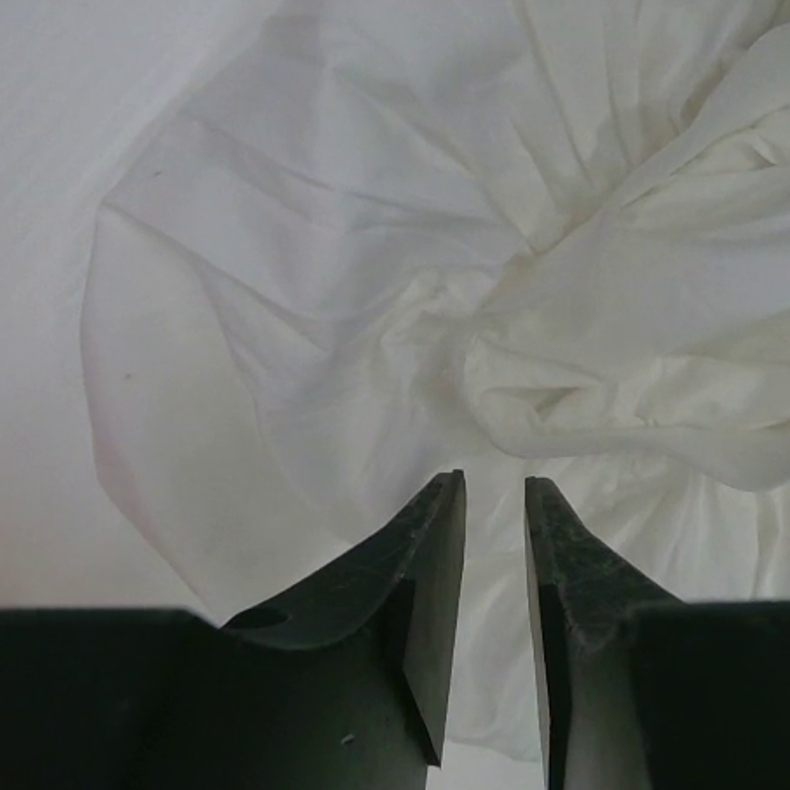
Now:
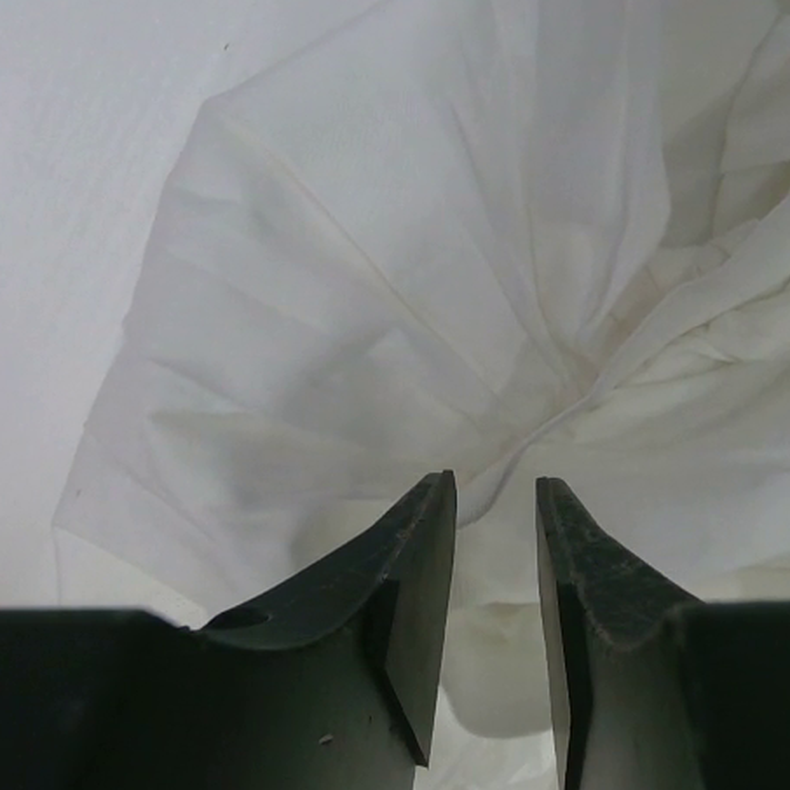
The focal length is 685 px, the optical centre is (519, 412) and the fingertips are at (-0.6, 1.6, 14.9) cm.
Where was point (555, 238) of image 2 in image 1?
[658, 10]
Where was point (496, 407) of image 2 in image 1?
[579, 173]
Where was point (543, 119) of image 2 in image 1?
out of view
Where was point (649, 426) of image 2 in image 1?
[698, 208]
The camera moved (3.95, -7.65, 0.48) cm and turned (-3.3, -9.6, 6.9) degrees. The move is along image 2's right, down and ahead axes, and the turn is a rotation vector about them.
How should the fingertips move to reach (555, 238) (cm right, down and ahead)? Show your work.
Same point in image 1: (658, 10)
Lens distortion: small
With the camera's turn undone = (658, 10) rotated by (3.3, 9.6, -6.9) degrees = (733, -87)
Disparity in y = -87 - 238 = -325 px
Pixels from centre = -87 - 412 = -499 px
Depth = (focal length * move down - pixels from centre * move ahead) / disparity = (685 * (-7.65) - (-499) * 0.48) / (-325) = (-5240.25 - (-239.52)) / (-325) = -5000.73 / (-325) = 15.4 cm
Right of the camera = (x - centre x) * depth / focal length = (555 - 519) * 15.4 / 685 = 0.8 cm
Down from the camera = (y - centre y) * depth / focal length = (238 - 412) * 15.4 / 685 = -3.9 cm
From the fingertips = (right, down, depth) - fingertips = (0.8, -3.9, 15.4) - (-0.6, 1.6, 14.9) = (1.4, -5.5, 0.5) cm
Between the fingers? no
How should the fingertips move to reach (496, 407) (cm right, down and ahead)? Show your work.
Same point in image 1: (579, 173)
Lens distortion: small
With the camera's turn undone = (579, 173) rotated by (3.3, 9.6, -6.9) degrees = (666, 108)
Disparity in y = 108 - 407 = -299 px
Pixels from centre = 108 - 412 = -304 px
Depth = (focal length * move down - pixels from centre * move ahead) / disparity = (685 * (-7.65) - (-304) * 0.48) / (-299) = (-5240.25 - (-145.92)) / (-299) = -5094.33 / (-299) = 17.0 cm
Right of the camera = (x - centre x) * depth / focal length = (496 - 519) * 17.0 / 685 = -0.6 cm
Down from the camera = (y - centre y) * depth / focal length = (407 - 412) * 17.0 / 685 = -0.1 cm
From the fingertips = (right, down, depth) - fingertips = (-0.6, -0.1, 17.0) - (-0.6, 1.6, 14.9) = (0.0, -1.7, 2.1) cm
Between the fingers? no
